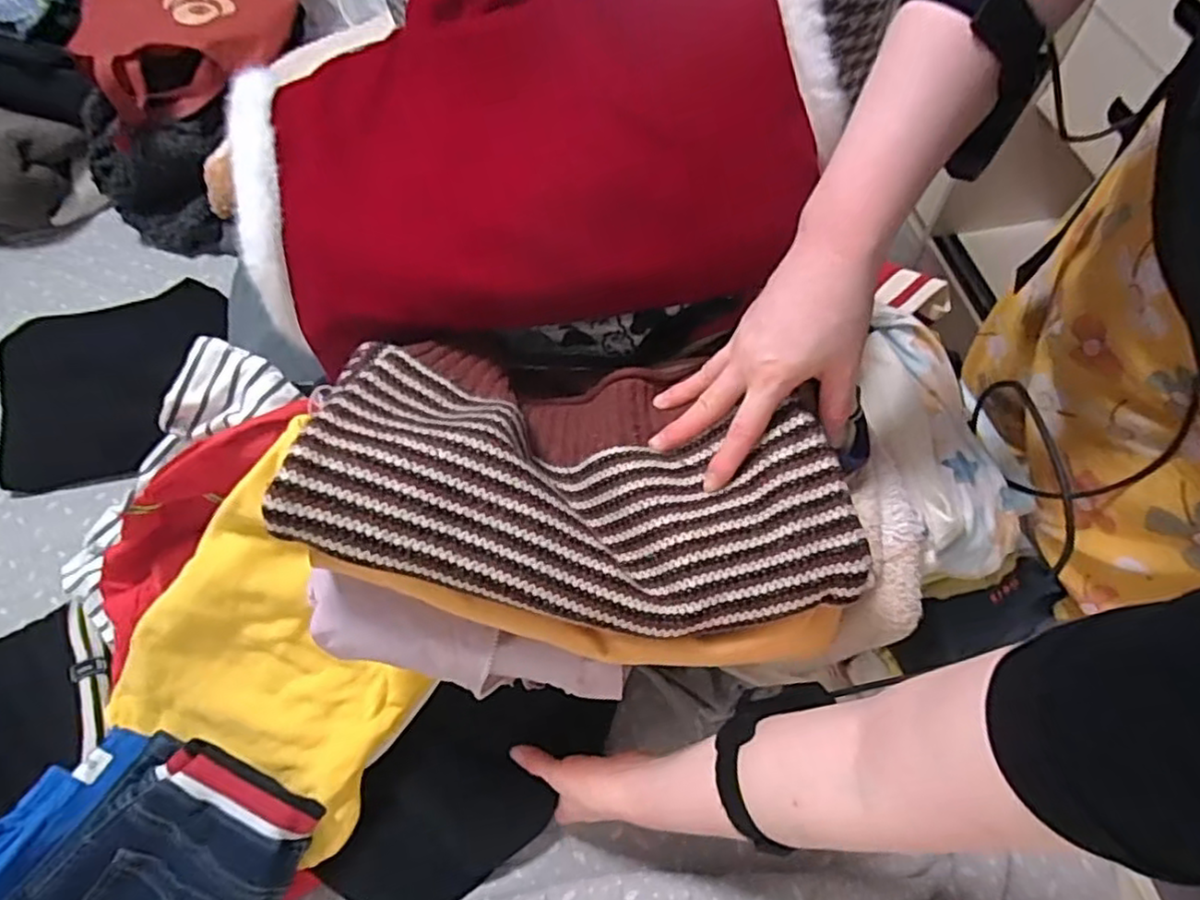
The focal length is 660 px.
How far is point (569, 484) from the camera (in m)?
0.383
